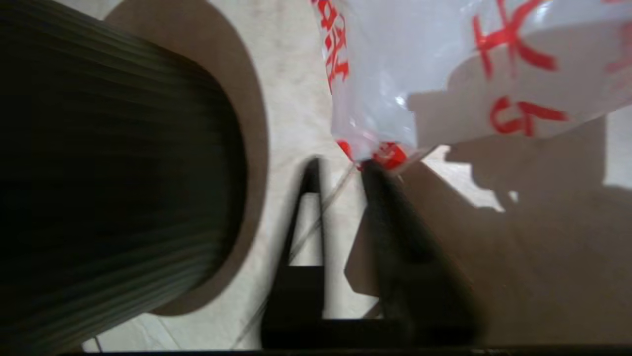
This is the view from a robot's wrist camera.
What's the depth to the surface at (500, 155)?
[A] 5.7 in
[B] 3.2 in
[A] 5.7 in
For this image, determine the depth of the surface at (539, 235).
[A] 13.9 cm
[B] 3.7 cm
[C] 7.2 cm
[A] 13.9 cm
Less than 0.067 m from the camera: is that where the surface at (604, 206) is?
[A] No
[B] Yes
[A] No
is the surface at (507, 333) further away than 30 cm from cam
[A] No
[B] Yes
[A] No
